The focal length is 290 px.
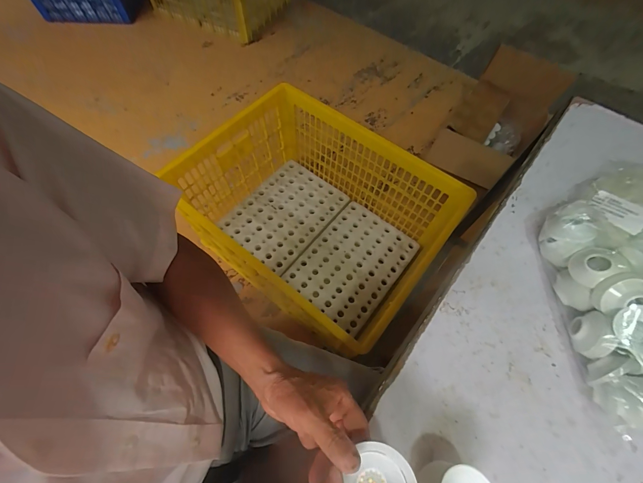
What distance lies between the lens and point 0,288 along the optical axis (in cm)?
16.0

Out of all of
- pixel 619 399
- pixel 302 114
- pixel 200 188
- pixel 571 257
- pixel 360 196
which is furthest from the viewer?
pixel 360 196

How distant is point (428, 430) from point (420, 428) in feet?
0.033

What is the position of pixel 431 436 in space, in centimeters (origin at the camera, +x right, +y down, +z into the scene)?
(13.1, 23.4, 35.0)

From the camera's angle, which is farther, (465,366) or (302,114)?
(302,114)

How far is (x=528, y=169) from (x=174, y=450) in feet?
2.207

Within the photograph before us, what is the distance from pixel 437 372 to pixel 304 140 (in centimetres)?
116.8

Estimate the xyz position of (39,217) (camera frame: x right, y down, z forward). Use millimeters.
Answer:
(-178, -15, 184)

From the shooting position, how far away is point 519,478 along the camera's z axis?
33.4 cm

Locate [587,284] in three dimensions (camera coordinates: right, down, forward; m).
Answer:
(0.349, 0.056, 0.383)

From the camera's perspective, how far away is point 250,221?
1.310 metres

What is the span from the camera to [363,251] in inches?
49.57

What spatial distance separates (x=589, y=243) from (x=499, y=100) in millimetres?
1314

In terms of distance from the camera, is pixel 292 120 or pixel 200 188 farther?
pixel 292 120

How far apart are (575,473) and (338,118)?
3.678 feet

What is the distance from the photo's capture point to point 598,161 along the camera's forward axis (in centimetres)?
55.0

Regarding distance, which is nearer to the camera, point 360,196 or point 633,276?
point 633,276

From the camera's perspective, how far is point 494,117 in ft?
4.782

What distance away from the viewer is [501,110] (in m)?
1.431

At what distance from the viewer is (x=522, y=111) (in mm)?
1405

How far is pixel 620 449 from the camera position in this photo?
347 mm

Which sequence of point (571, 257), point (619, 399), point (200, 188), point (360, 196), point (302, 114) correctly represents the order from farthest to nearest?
point (360, 196) > point (302, 114) > point (200, 188) > point (571, 257) > point (619, 399)

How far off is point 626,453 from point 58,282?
59.5 centimetres
